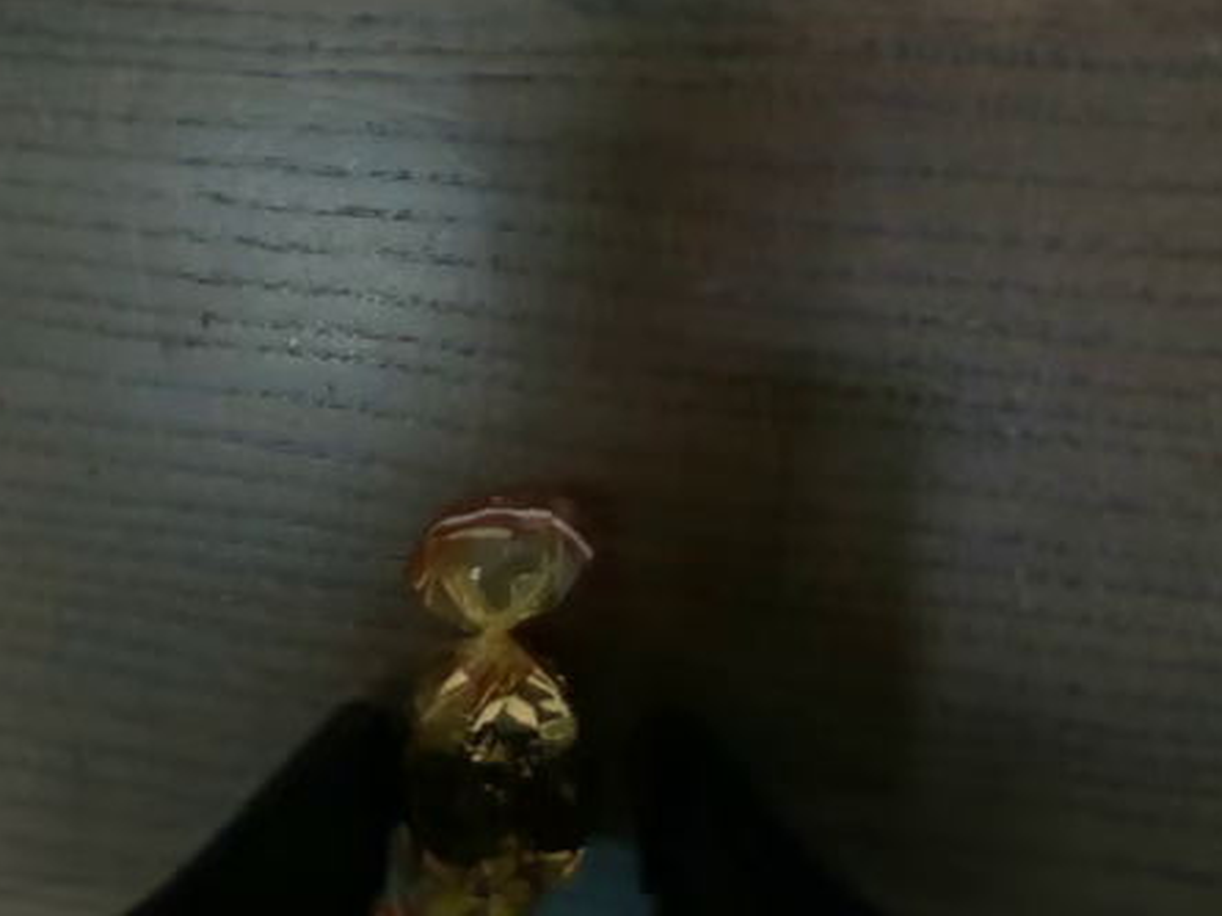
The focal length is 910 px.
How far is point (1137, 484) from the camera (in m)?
0.087
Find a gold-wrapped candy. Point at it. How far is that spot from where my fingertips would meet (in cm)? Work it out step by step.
Where the fingertips would meet: pixel (527, 706), depth: about 9.9 cm
Gold-wrapped candy: pixel (489, 842), depth: about 8.0 cm
Forward = object depth - fingertip depth = 8.0 - 9.9 = -1.9 cm
Right of the fingertips: about -0.3 cm
Down from the fingertips: about 0.6 cm
Total distance = sqrt(forward^2 + right^2 + down^2) = sqrt((-1.9)^2 + (-0.3)^2 + 0.6^2) = 2.0 cm
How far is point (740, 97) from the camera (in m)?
0.084
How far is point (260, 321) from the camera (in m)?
0.092
